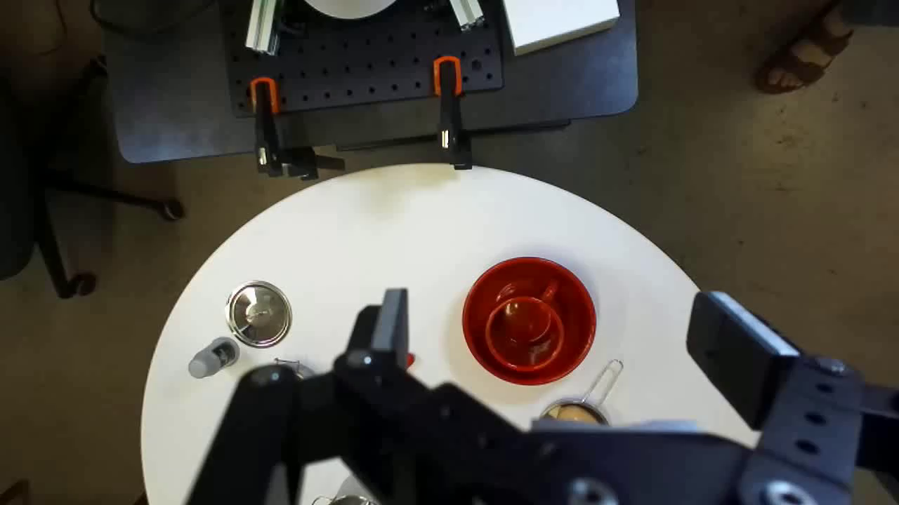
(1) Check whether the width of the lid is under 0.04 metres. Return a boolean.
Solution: False
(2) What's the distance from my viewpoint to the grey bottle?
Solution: 0.717 metres
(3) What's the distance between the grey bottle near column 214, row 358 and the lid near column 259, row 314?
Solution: 0.082 metres
